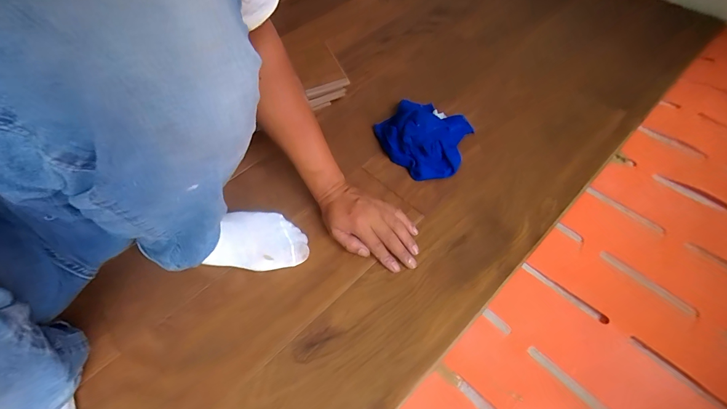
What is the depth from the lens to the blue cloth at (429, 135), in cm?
62.6
